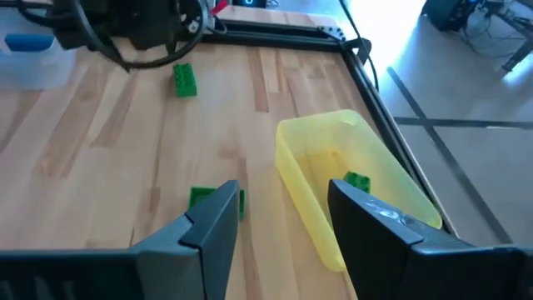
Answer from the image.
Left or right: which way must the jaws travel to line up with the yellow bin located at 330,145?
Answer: Should be right.
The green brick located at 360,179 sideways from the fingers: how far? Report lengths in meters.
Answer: Looks like 0.116 meters to the right.
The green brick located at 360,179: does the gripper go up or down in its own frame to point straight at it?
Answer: Move the gripper down.
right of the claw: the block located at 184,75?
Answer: No.
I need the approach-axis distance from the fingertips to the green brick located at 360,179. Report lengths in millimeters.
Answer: Around 228 millimeters to go.
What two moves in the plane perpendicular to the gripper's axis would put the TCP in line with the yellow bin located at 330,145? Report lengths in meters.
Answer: It's 0.087 meters to the right and 0.084 meters down in the gripper's frame.
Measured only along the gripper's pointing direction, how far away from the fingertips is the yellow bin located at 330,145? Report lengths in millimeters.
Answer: 289 millimeters from the fingertips.
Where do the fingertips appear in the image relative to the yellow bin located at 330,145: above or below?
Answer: The fingertips appear below the yellow bin located at 330,145 in the image.
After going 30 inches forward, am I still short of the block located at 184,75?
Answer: No.
